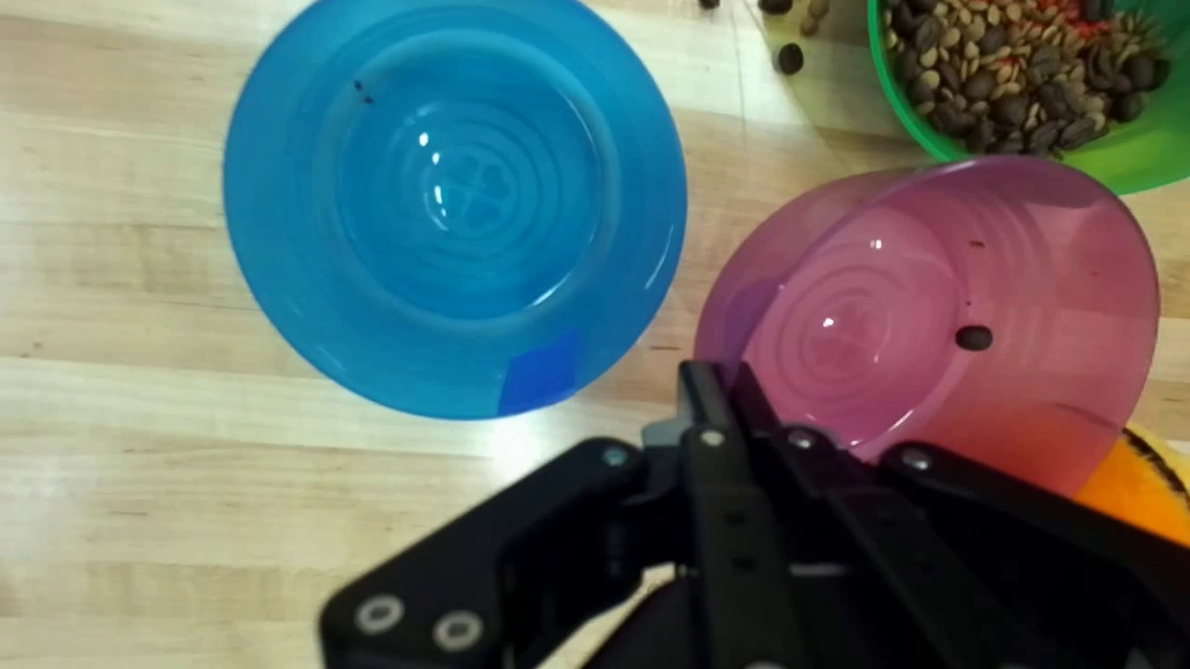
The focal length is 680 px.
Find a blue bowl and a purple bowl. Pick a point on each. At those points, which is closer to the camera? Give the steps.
Blue bowl: pixel (465, 196), depth ≈ 22.1 cm
Purple bowl: pixel (846, 326), depth ≈ 19.9 cm
Compare the depths: 19.9 < 22.1
Closer: purple bowl
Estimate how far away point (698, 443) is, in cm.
12.5
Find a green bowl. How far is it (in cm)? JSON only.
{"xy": [1139, 169], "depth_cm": 21.4}
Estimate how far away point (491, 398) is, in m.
0.233
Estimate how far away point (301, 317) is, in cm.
21.6
